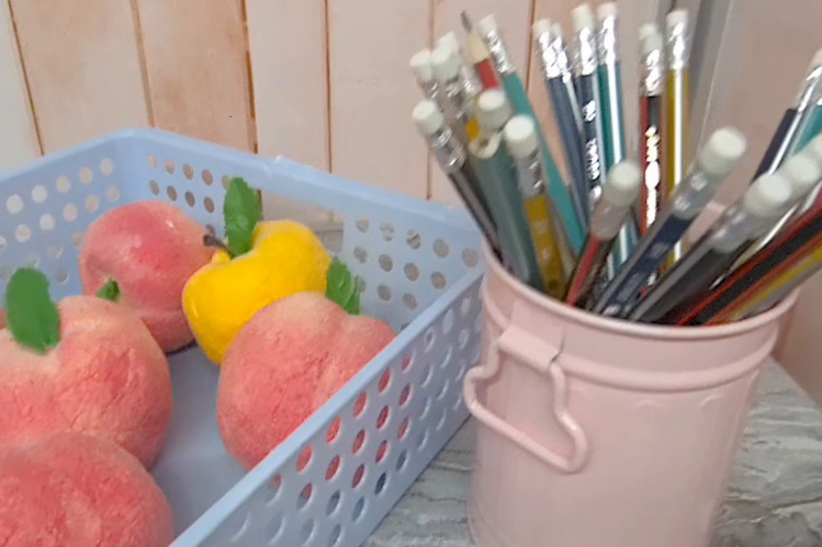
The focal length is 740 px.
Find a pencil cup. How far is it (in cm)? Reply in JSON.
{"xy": [606, 405], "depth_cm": 20.5}
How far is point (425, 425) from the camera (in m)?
0.284
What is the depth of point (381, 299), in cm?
36.0
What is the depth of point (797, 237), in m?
0.171
